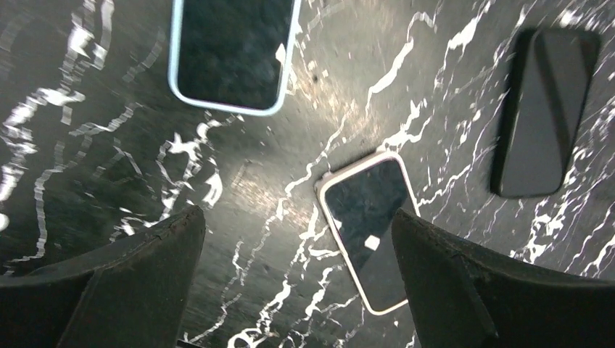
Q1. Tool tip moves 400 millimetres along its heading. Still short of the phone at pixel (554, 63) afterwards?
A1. Nope

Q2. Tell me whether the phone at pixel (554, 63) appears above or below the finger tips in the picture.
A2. Above

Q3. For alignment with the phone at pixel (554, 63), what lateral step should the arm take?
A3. 21.6 centimetres right

